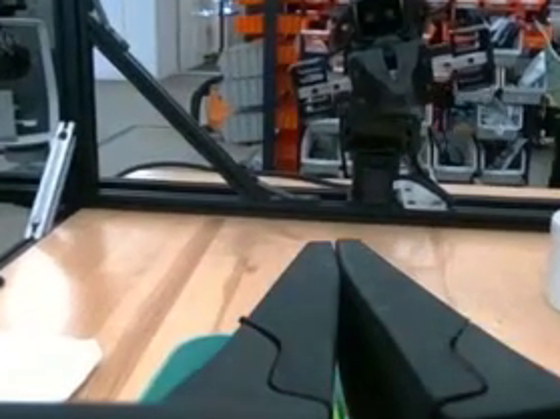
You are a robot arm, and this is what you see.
Q1. Which is closer to where the photo was taken from, the spot at pixel (518, 379) or the spot at pixel (516, 105)?
A1. The spot at pixel (518, 379)

Q2. Work out how far the spot at pixel (512, 205) is from the camera's viewpoint. [centimeters]
A2. 81.6cm

Q3. need distance the spot at pixel (410, 233) to the spot at pixel (524, 43)
[centimeters]
A3. 177.2cm

